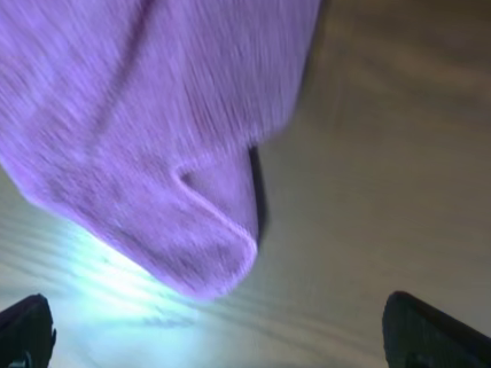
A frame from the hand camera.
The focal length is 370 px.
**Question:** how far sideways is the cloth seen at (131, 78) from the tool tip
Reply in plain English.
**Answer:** The horizontal offset in the image from the tool tip to the cloth seen at (131, 78) is 4.8 cm to the left.

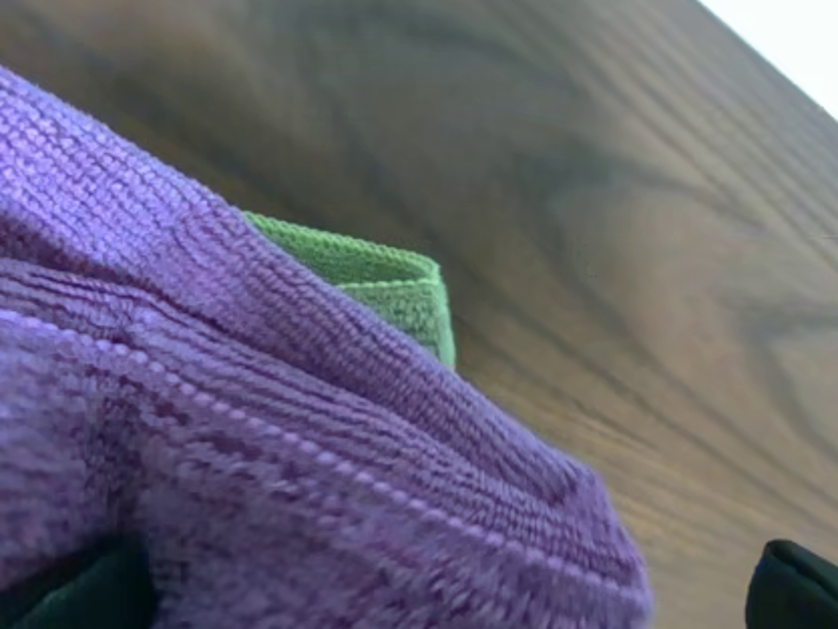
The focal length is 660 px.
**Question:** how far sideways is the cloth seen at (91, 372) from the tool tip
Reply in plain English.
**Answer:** The horizontal offset in the image from the tool tip to the cloth seen at (91, 372) is 4.9 cm to the left.

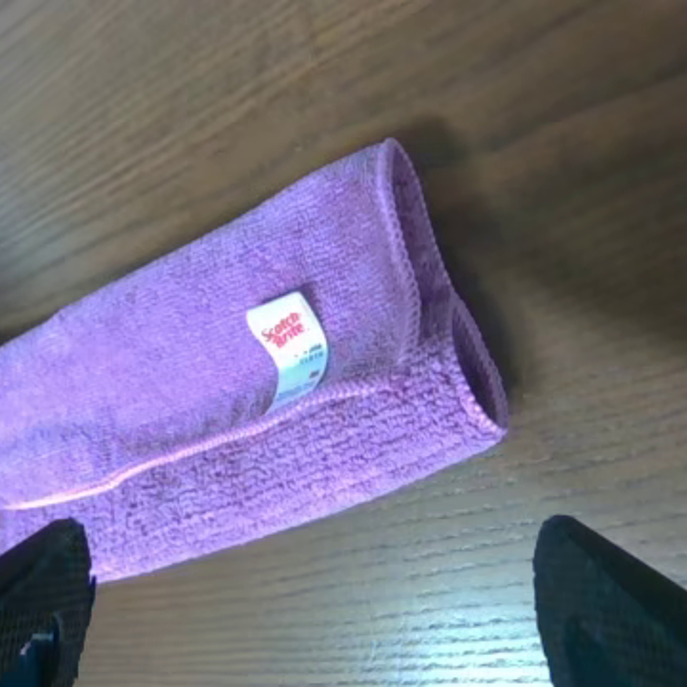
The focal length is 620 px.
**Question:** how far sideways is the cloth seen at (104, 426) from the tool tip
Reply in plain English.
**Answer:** The horizontal offset in the image from the tool tip to the cloth seen at (104, 426) is 7.7 cm to the left.

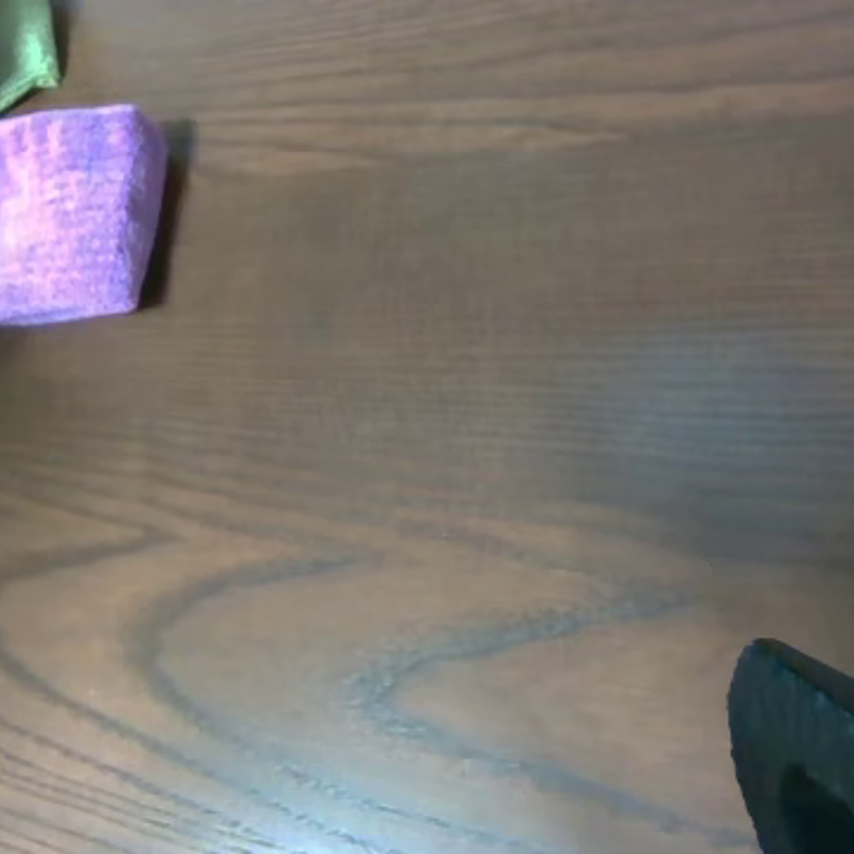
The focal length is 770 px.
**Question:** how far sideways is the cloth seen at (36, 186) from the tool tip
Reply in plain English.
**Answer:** The horizontal offset in the image from the tool tip to the cloth seen at (36, 186) is 15.3 cm to the left.

